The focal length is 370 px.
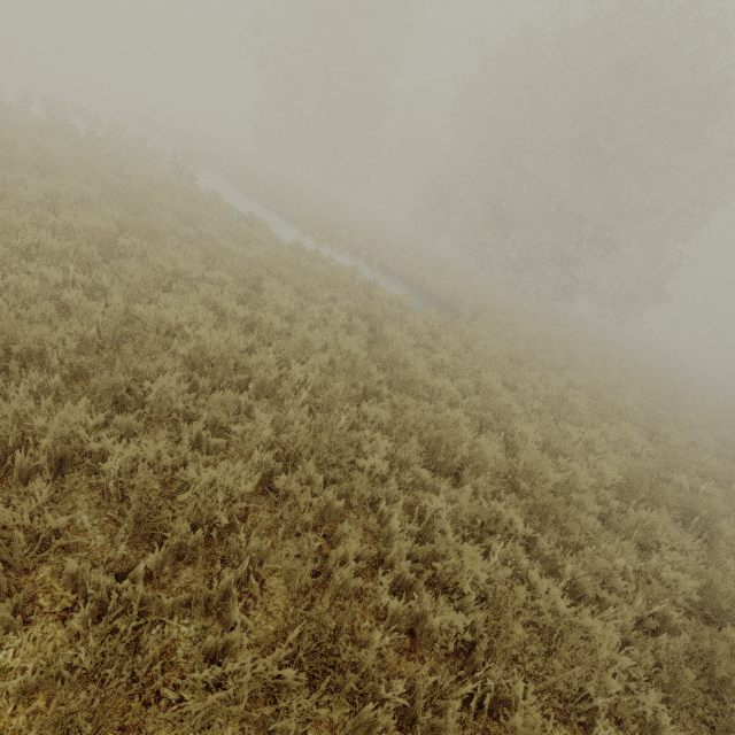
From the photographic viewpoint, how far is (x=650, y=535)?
5562 mm

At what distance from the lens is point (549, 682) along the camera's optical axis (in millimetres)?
2887

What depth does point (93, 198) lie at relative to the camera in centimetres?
841

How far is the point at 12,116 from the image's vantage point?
11414mm

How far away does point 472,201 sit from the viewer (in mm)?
26906

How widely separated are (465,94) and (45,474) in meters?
34.2

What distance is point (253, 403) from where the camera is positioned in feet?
15.6

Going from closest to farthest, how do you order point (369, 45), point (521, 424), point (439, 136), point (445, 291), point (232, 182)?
point (521, 424), point (445, 291), point (232, 182), point (369, 45), point (439, 136)

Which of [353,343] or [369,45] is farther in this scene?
[369,45]

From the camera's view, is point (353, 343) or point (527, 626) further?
point (353, 343)

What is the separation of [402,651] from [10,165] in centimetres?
1191

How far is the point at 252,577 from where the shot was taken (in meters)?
2.82

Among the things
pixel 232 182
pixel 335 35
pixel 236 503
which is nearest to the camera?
pixel 236 503

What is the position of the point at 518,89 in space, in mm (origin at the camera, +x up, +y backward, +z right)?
(17548, -23156, 9516)

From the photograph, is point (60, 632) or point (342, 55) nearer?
point (60, 632)

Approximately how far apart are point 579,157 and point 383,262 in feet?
40.0

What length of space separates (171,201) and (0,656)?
11.7 metres

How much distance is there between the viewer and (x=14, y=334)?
145 inches

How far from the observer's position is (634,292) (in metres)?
27.6

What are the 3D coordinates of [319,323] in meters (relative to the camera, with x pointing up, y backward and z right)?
(0.92, -7.66, -0.99)

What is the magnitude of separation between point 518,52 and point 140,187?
27531mm
